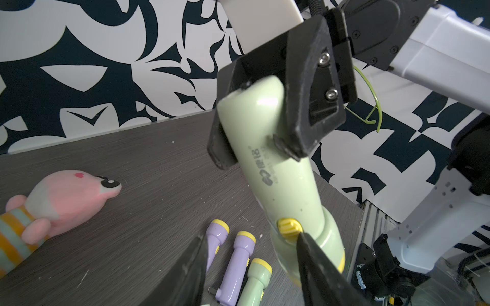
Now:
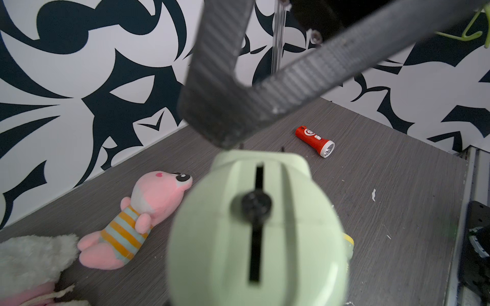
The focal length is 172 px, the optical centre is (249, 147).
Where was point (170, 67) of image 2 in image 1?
[128, 66]
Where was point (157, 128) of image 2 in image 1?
[92, 123]
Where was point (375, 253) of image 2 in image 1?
[288, 282]
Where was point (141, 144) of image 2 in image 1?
[64, 135]
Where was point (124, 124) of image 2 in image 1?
[48, 108]
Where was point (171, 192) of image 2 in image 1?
[89, 198]
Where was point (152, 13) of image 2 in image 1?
[124, 10]
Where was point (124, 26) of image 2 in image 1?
[86, 9]
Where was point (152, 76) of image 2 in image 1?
[104, 68]
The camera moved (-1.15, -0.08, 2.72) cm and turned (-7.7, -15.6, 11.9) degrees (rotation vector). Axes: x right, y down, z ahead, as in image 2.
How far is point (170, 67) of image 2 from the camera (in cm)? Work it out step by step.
Same point in image 1: (128, 66)
Lens distortion: small, but non-square pixels can throw off triangulation
Depth by eye ~ 49.9 cm
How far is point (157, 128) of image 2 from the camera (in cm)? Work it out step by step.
Same point in image 1: (92, 123)
Lens distortion: small
Corrected for the turn = (92, 123) rotated by (7.7, 15.6, -11.9) degrees = (157, 129)
Disparity in y = 129 - 128 = 1 px, too small to triangulate
Depth by eye ~ 55.5 cm
